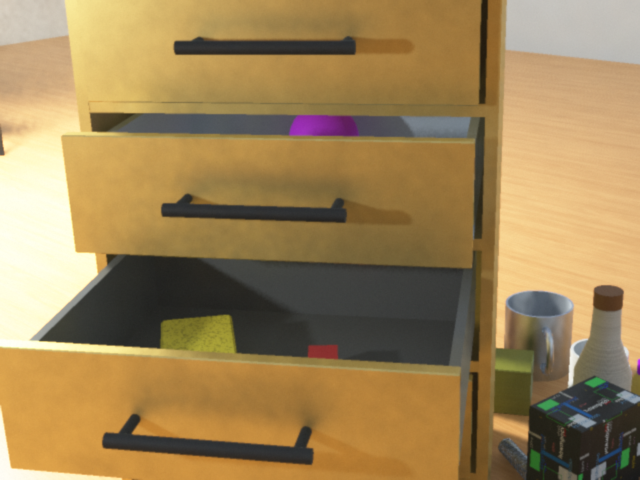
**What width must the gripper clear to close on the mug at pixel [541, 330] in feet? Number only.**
0.3

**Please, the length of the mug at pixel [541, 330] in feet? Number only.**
0.4

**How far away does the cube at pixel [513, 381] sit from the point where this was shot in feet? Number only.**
4.0

